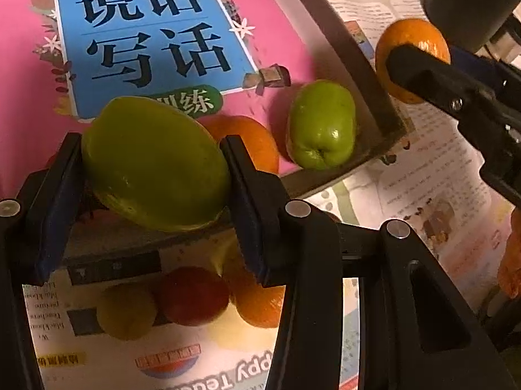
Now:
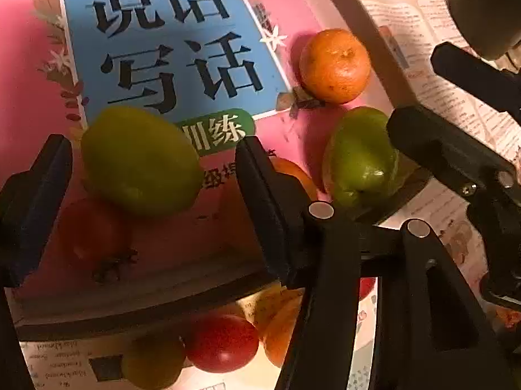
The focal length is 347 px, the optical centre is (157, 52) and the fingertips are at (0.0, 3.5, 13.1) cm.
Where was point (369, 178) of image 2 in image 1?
[326, 137]
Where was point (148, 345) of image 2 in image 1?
[121, 296]
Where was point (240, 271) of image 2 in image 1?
[209, 220]
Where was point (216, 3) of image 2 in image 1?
out of view
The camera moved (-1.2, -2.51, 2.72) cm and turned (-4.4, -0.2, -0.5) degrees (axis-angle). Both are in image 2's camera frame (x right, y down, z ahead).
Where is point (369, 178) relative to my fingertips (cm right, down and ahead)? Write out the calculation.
Same point in image 1: (326, 137)
Lens distortion: too large to triangulate
Depth ≈ 12.0 cm
Right of the camera ≈ 9.0 cm
Down from the camera ≈ 5.3 cm
From the fingertips = (right, down, depth) - fingertips = (9.0, 5.3, 12.0) - (0.0, 3.5, 13.1) = (9.0, 1.8, -1.1) cm
Between the fingers? no
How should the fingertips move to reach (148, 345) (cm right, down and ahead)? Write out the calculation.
Same point in image 1: (121, 296)
Lens distortion: too large to triangulate
Depth ≈ 10.0 cm
Right of the camera ≈ -0.3 cm
Down from the camera ≈ 11.5 cm
From the fingertips = (right, down, depth) - fingertips = (-0.3, 11.5, 10.0) - (0.0, 3.5, 13.1) = (-0.3, 8.0, -3.1) cm
Between the fingers? no
